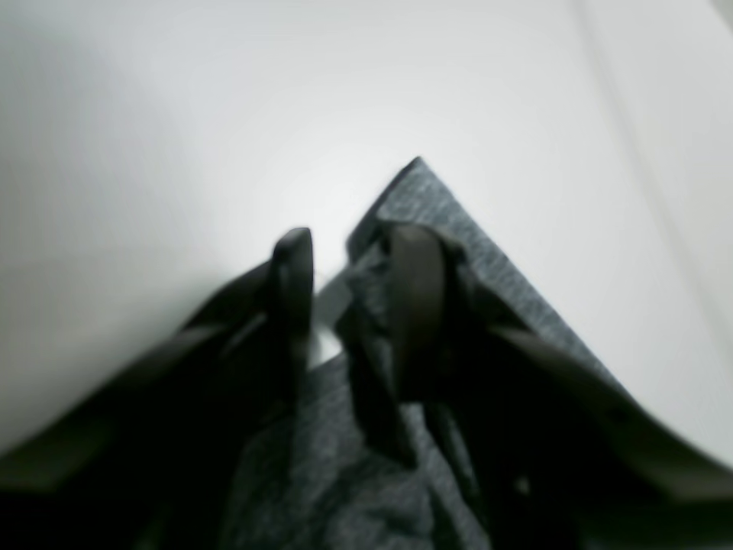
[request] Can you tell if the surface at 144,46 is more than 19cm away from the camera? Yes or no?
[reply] No.
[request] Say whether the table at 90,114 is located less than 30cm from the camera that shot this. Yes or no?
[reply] Yes.
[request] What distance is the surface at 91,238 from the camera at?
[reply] Roughly 12.7cm.
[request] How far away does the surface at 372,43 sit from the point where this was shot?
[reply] Roughly 18.1cm.
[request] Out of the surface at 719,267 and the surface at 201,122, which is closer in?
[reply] The surface at 201,122.
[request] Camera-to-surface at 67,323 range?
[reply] Roughly 12.1cm.
